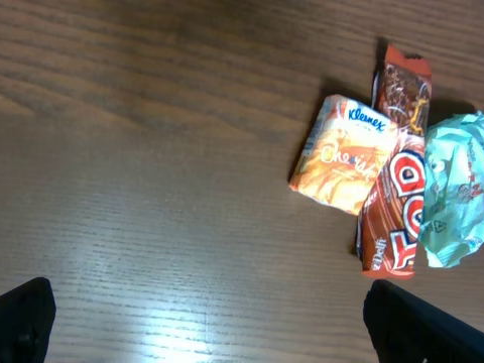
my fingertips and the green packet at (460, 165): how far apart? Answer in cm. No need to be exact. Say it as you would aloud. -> twenty-four centimetres
